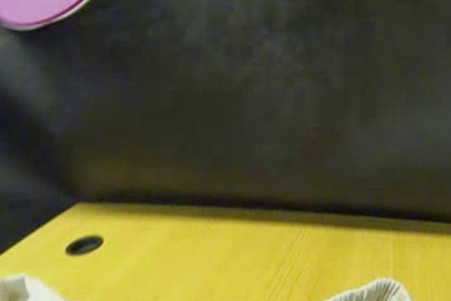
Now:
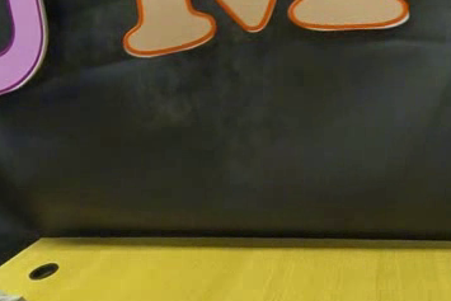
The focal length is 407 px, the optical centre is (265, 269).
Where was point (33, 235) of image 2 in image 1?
[69, 200]
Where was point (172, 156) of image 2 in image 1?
[268, 108]
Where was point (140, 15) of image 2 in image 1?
out of view
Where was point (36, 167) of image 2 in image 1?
[82, 115]
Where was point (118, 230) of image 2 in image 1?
[180, 200]
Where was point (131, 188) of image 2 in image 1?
[206, 146]
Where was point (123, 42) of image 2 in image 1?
out of view
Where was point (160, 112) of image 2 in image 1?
[262, 51]
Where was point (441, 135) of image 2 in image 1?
out of view
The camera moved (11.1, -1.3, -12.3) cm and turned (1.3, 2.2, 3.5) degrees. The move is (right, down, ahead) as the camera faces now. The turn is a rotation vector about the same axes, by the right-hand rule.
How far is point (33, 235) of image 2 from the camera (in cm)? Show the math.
Match in image 1: (69, 200)
Lens distortion: too large to triangulate
Depth by eye ≈ 73.9 cm
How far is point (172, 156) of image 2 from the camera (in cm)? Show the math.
Match in image 1: (268, 108)
Lens distortion: too large to triangulate
Depth by eye ≈ 56.3 cm
